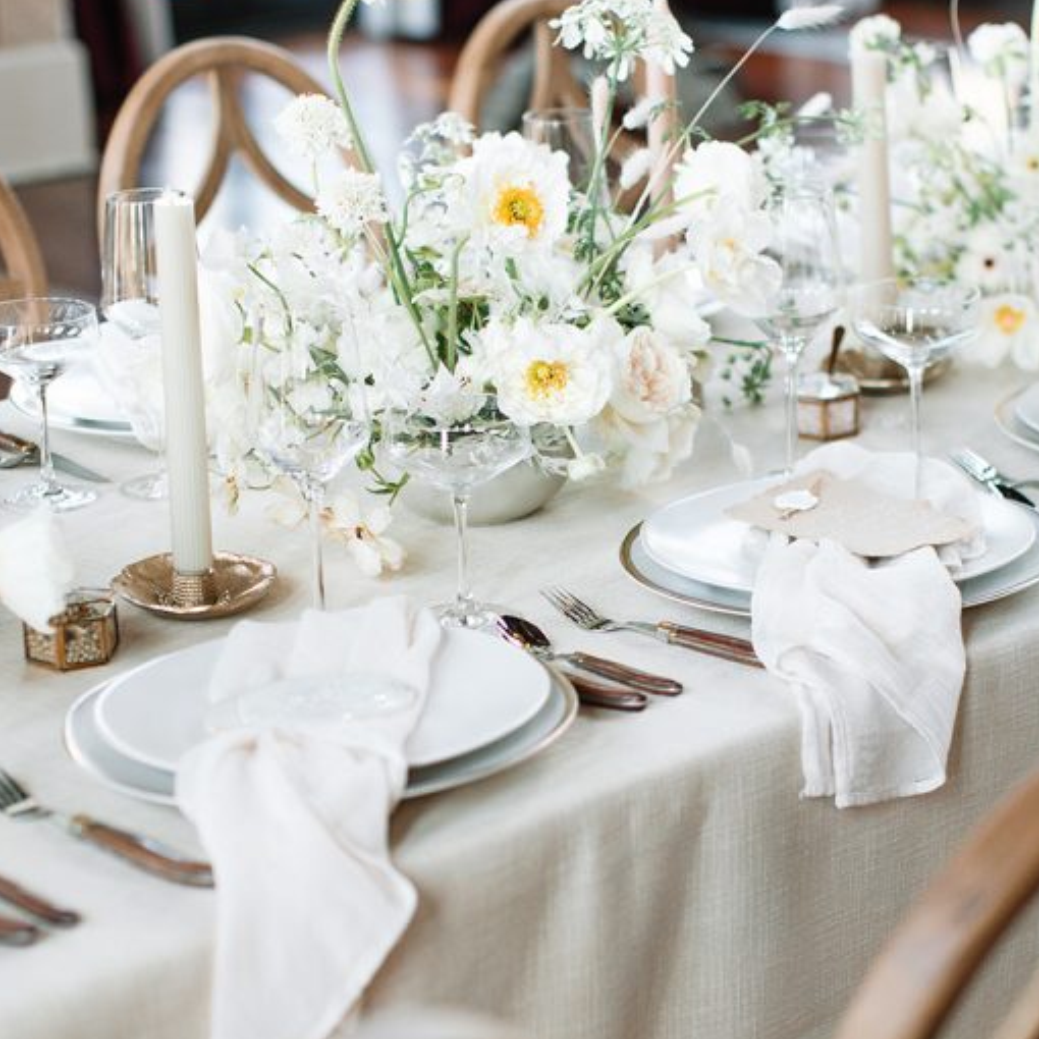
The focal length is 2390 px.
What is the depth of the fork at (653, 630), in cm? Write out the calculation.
Edges: (549, 602), (758, 659)
Real size: about 13.9 cm
Size in the image = sqrt((758 - 549)^2 + (659 - 602)^2) = 217 px
Distance = focal length * real size / size in the image = 2390 * 13.9 / 217 = 153.1 cm
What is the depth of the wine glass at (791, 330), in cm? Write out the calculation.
Edges: (833, 219), (785, 466)
Real size: about 18.6 cm
Size in the image = sqrt((833 - 785)^2 + (466 - 219)^2) = 252 px
Distance = focal length * real size / size in the image = 2390 * 18.6 / 252 = 176.4 cm
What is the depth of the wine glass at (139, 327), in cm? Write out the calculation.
Edges: (129, 190), (133, 496)
Real size: about 22.9 cm
Size in the image = sqrt((133 - 129)^2 + (496 - 190)^2) = 306 px
Distance = focal length * real size / size in the image = 2390 * 22.9 / 306 = 178.9 cm
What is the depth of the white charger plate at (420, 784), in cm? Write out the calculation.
Edges: (62, 736), (575, 714)
Real size: about 28.7 cm
Size in the image = sqrt((575 - 62)^2 + (736 - 714)^2) = 513 px
Distance = focal length * real size / size in the image = 2390 * 28.7 / 513 = 133.7 cm
